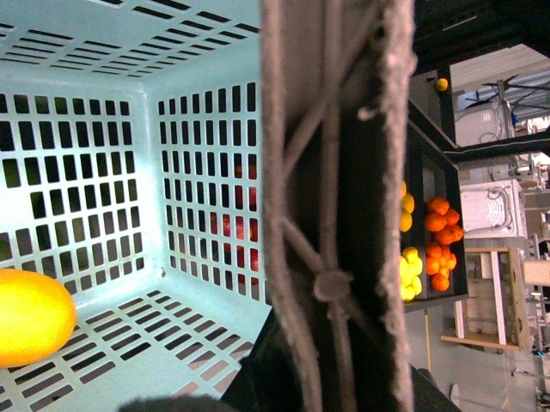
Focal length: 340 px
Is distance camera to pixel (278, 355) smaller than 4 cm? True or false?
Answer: False.
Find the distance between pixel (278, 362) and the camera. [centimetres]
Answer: 6.1 cm.
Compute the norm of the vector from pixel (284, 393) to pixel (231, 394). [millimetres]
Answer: 9 mm.
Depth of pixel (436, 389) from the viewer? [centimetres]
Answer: 5.8 cm.
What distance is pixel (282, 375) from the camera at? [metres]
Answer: 0.059 m.
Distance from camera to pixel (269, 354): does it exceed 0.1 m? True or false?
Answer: False.
